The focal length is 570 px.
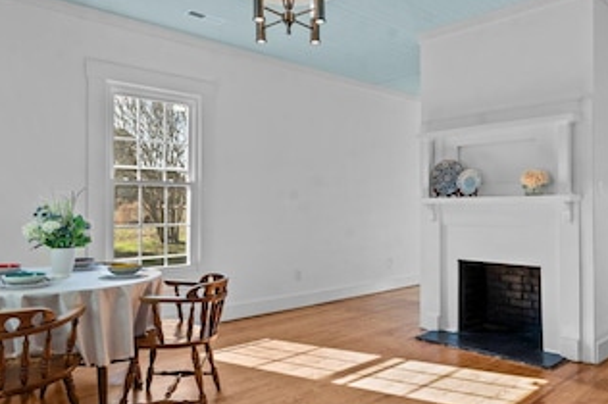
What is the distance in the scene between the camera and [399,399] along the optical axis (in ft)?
11.7

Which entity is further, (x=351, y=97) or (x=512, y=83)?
(x=351, y=97)

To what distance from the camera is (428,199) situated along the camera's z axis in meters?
5.29

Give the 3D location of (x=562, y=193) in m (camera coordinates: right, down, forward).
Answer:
(2.04, -0.07, 4.33)

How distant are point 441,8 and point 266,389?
3446 mm

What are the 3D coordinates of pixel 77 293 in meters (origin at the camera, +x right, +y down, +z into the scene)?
(-1.13, 0.46, 2.95)

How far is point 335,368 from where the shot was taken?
4285 mm

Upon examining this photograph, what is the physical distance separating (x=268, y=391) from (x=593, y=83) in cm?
333

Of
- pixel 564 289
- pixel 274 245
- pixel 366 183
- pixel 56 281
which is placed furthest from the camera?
pixel 366 183

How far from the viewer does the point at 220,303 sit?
3.42m

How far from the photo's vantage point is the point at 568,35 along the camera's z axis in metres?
4.41

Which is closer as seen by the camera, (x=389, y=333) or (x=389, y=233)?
(x=389, y=333)

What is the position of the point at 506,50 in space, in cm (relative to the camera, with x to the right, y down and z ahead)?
(178, -132, 484)

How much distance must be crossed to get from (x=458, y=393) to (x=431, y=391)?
0.57 feet

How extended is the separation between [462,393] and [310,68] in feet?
14.9

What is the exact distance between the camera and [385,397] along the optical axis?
3.60 meters

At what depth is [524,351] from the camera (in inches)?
178

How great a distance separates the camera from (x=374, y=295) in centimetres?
769

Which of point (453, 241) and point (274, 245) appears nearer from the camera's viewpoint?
point (453, 241)

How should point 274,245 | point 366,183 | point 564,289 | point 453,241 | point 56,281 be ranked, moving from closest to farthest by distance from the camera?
point 56,281 → point 564,289 → point 453,241 → point 274,245 → point 366,183

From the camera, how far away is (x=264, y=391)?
3.79 m

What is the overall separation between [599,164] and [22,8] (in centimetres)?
480

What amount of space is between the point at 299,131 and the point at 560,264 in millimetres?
3538
